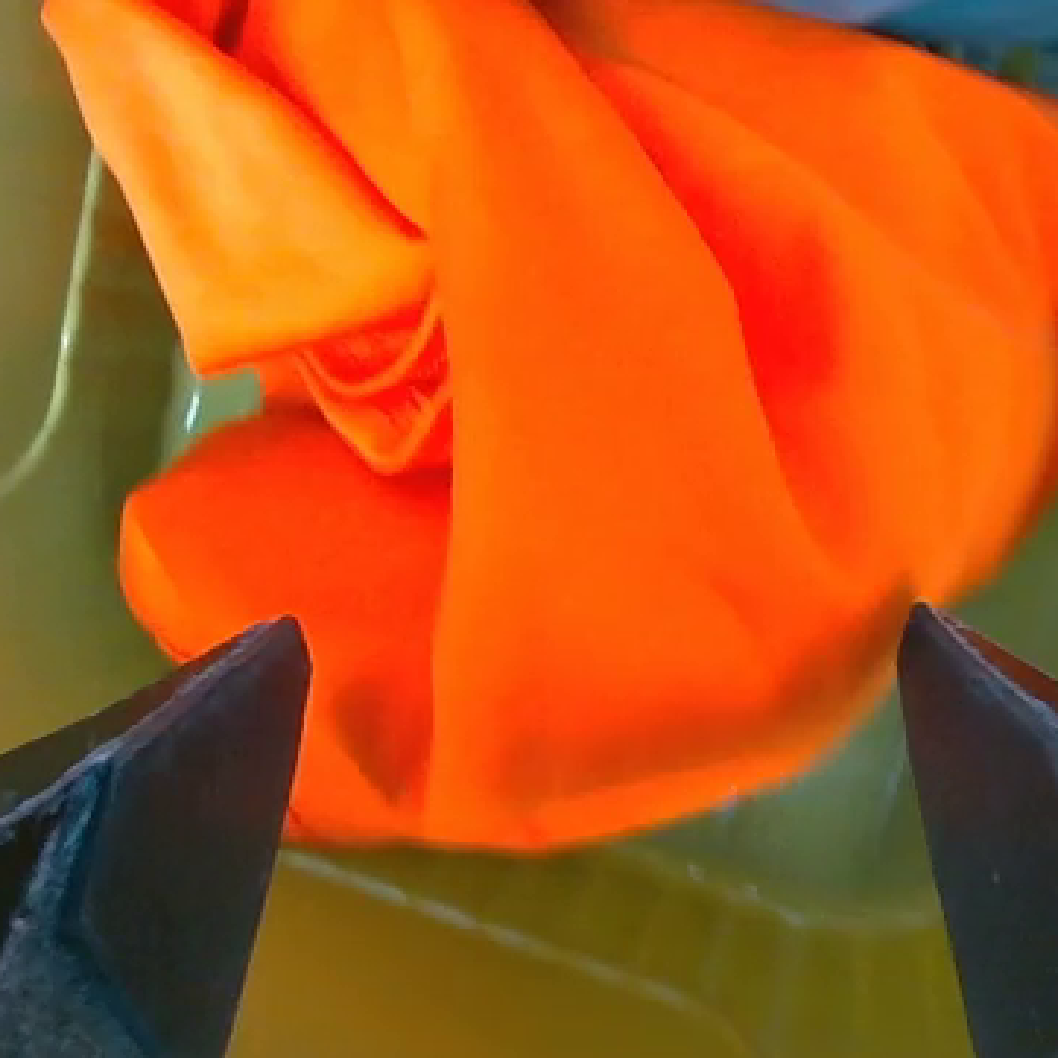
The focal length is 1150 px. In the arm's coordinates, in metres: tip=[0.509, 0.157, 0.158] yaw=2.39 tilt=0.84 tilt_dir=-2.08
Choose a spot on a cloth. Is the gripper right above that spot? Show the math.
Cloth: pixel (688, 322)
Spot straight below the gripper: (621, 621)
Error right in the picture ≈ 0.009 m
Error up in the picture ≈ 0.042 m
Picture right, in the arm's axes = (cos(yaw), sin(yaw)) = (cos(2.39), sin(2.39)) = (-0.731, 0.683)
Picture up, in the arm's axes = (-sin(yaw), cos(yaw)) = (-0.683, -0.731)
Move = error right × picture right + error up × picture up = 0.009 × (-0.731, 0.683) + 0.042 × (-0.683, -0.731) = (-0.035, -0.025) m
Goal = tip + move = (0.509, 0.157) + (-0.035, -0.025) = (0.474, 0.132) m
Length of the move = √((-0.035)² + (-0.025)²) = 0.043 m
Lined up (within 0.02 m)? 0.043 ≥ 0.02, so no
